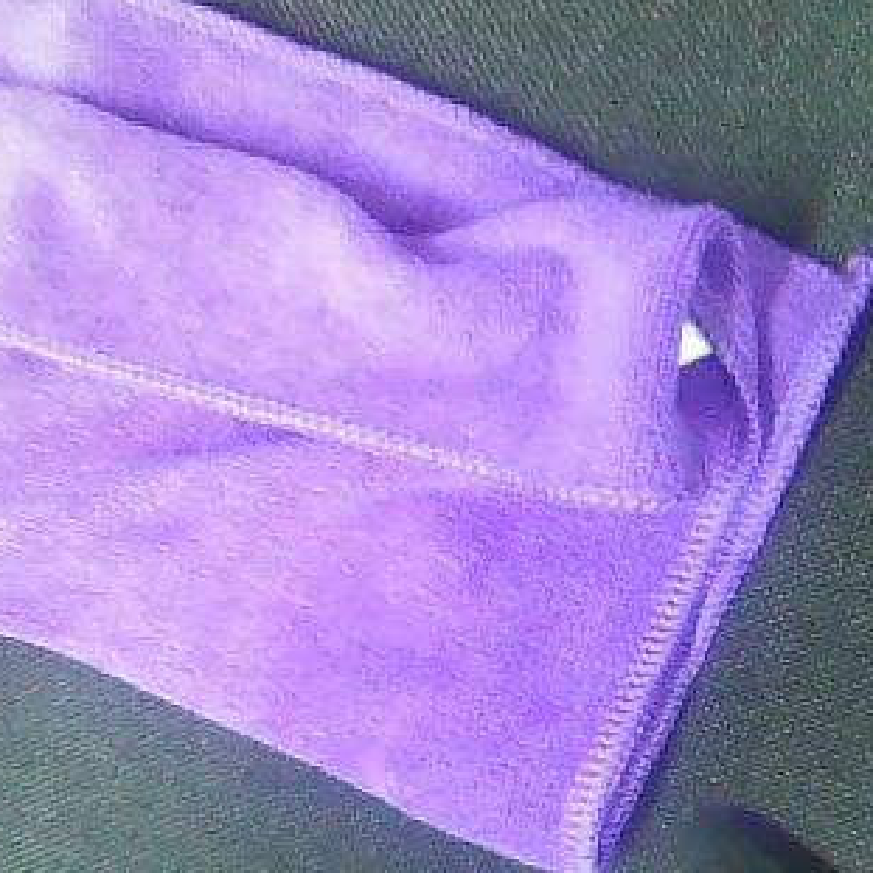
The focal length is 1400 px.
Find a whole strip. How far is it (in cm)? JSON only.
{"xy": [237, 464], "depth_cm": 27.5}
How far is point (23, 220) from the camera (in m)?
0.287
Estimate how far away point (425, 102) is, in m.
0.266
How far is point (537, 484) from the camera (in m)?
0.247
